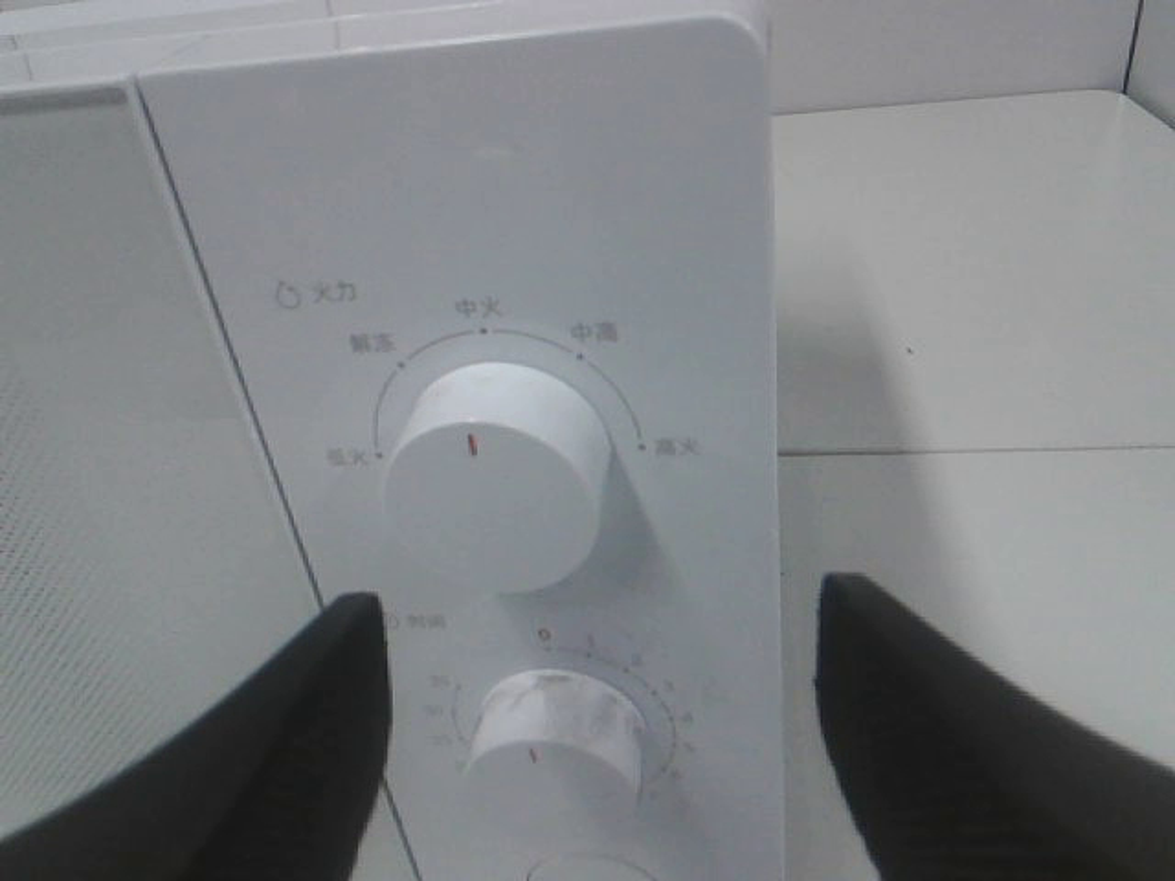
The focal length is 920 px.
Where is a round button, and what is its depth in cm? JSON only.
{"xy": [503, 450], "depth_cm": 13.9}
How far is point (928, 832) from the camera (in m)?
0.087
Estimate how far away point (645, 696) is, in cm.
18.8
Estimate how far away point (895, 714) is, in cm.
9.3
